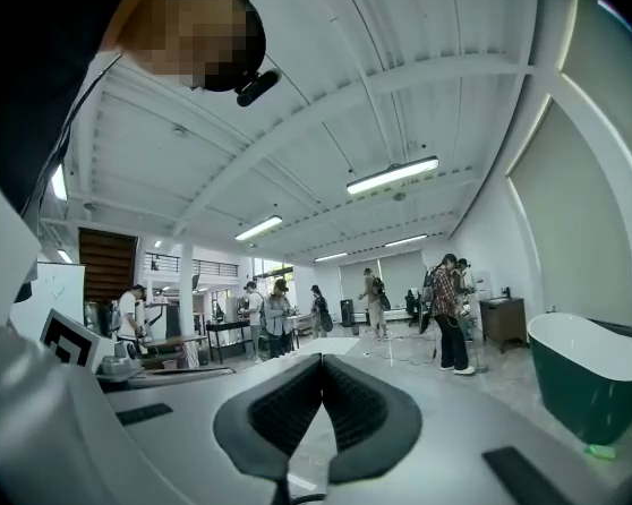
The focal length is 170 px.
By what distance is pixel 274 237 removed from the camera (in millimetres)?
4134

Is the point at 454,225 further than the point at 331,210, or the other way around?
the point at 454,225

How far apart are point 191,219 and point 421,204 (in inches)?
179.48

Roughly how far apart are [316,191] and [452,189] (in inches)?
105.89

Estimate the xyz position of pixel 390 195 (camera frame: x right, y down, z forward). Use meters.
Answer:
(1.295, -1.027, 2.831)

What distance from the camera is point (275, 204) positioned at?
3066 millimetres

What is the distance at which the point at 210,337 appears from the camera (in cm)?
329.7

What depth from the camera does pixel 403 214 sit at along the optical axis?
12.654 ft

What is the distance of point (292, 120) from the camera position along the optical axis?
58.80 inches

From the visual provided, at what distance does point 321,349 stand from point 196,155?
114.27 inches

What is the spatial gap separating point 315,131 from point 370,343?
4247mm

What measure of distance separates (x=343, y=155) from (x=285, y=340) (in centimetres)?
269.5

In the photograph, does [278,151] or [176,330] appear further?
[176,330]

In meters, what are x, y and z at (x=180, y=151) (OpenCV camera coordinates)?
(-1.586, -1.232, 1.593)

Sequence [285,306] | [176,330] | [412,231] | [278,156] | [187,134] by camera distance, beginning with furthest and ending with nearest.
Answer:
[412,231] > [176,330] > [285,306] > [278,156] > [187,134]

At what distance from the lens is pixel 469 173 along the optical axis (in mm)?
2178

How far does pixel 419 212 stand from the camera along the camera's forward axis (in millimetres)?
3753

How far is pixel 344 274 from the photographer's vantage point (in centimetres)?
580.7

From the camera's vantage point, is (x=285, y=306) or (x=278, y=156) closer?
(x=278, y=156)

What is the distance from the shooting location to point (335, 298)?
218.32 inches

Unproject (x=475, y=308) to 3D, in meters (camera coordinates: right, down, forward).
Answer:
(3.136, 1.028, 2.498)

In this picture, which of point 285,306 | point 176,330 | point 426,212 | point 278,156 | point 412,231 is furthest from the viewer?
point 412,231

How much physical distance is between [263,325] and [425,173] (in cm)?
354.6
